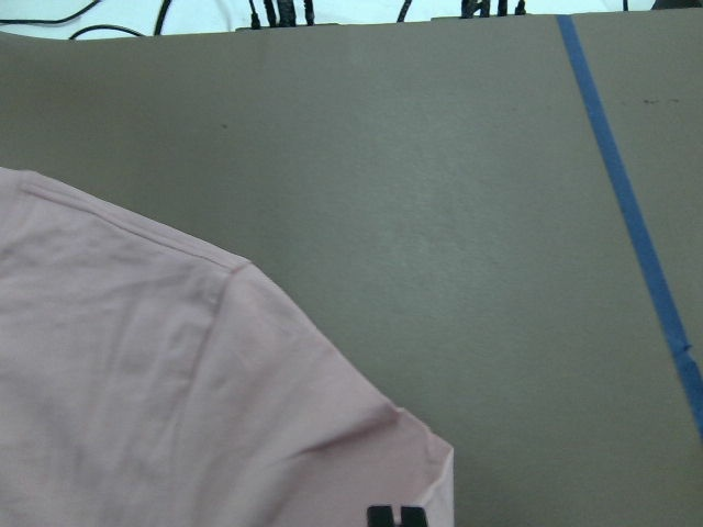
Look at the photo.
The spot at (647, 49) has a depth from the camera of 31.9 cm.
The range from the camera to the spot at (322, 304) is 24.4 cm.
Depth-wise, of the spot at (102, 410) and the spot at (529, 181), the nearer is the spot at (102, 410).
The segment joining the spot at (647, 49) and the spot at (672, 383) has a length of 21.4 cm.
The spot at (281, 412) has a depth from the camera of 22.1 cm.
